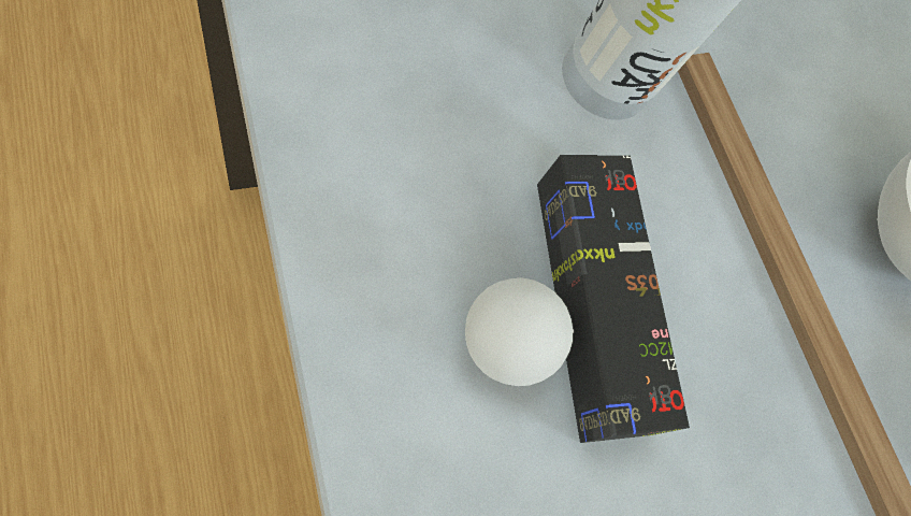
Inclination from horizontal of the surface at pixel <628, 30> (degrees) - 90°
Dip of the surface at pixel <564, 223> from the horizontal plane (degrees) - 90°
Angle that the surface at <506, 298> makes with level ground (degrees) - 38°
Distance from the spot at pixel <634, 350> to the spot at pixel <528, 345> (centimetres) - 5 centimeters
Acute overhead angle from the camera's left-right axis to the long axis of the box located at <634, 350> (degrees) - 83°
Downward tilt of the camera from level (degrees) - 66°
